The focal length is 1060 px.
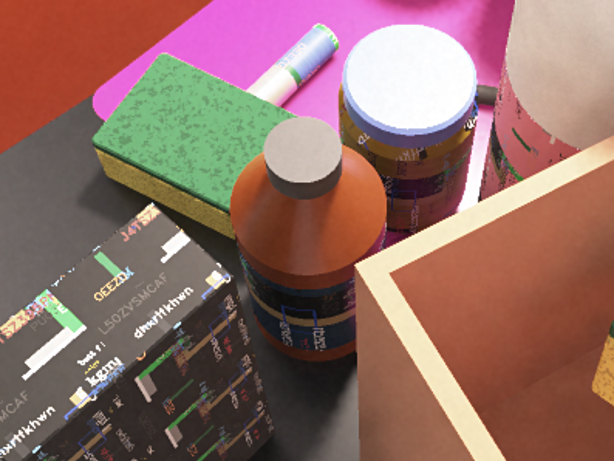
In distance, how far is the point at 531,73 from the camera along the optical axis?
1.259 feet

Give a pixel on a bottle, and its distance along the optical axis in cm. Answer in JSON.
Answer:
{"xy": [307, 237], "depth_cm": 42.8}

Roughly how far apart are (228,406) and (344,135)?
5.69 inches

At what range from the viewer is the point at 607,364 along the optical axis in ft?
1.186

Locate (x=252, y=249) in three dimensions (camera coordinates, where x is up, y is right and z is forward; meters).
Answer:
(-0.008, -0.022, 0.440)

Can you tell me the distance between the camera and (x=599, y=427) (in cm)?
49.7

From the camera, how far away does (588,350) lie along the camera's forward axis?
511 mm

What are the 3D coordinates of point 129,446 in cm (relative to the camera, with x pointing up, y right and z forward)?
(-7.6, -6.2, 38.2)

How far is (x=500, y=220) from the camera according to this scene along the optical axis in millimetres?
311

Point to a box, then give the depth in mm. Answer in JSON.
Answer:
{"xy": [121, 387], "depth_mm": 345}

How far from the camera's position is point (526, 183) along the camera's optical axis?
0.314 meters

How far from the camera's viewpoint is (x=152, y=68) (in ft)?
1.862

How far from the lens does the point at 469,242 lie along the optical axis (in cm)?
31.3
